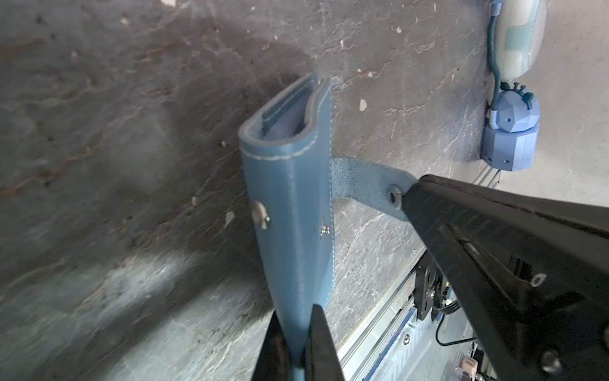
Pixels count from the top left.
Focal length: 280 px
Q: Say whether point (125, 366) is located less than 180 mm from the camera that shot this. Yes or no?
A: yes
Q: Say whether point (394, 96) is located less than 400 mm from the camera that shot this. Yes or no?
A: yes
Q: Say whether point (379, 5) is located less than 80 mm from the camera that shot this. Yes or no?
A: no
